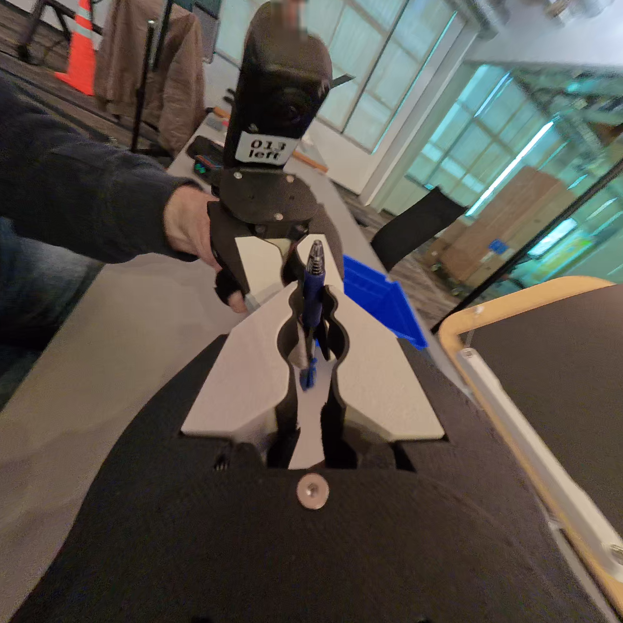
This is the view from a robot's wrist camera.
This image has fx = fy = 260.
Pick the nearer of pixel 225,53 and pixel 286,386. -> Pixel 286,386 is nearer the lens.
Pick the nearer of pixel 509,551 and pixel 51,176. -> Pixel 509,551 is nearer the lens.
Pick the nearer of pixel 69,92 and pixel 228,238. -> Pixel 228,238 is nearer the lens.
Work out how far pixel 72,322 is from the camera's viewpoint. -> Its depth is about 29.9 centimetres.
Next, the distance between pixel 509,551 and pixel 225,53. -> Somewhere around 539.5 centimetres.
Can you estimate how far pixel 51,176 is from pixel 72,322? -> Close to 15.5 centimetres.
